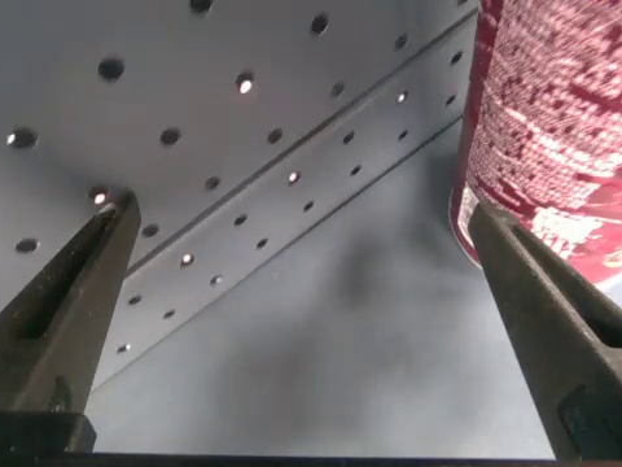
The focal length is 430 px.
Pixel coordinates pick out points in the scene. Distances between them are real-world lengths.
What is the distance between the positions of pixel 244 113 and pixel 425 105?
0.272 feet

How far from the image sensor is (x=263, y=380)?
0.165m

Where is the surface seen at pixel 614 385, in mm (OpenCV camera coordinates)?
(52, 26, 78)

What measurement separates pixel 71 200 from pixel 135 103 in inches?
1.25

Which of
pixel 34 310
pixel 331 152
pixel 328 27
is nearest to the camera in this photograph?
pixel 34 310

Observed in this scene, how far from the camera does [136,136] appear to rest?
4.07 inches

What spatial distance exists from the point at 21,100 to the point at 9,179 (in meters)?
0.021

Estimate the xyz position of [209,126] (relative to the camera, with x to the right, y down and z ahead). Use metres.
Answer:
(-0.028, -0.030, 0.115)

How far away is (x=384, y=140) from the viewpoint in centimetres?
17.1

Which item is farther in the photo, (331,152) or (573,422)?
(331,152)

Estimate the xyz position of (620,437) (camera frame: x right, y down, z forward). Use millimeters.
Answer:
(52, 35, 76)

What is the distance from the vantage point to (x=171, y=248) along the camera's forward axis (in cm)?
14.2

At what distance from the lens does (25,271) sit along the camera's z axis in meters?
0.112

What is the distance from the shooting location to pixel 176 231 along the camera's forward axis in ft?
0.451

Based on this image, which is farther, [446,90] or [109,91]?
[446,90]

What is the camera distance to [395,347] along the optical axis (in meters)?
0.166

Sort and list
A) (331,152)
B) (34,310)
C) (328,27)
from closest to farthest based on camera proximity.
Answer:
(34,310) → (328,27) → (331,152)

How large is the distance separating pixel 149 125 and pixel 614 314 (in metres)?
0.111

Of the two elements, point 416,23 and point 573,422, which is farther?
point 416,23

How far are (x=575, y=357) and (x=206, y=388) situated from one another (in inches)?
5.06

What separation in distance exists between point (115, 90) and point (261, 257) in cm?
9.9

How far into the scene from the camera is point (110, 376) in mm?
173

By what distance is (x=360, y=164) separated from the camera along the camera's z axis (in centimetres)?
17.3
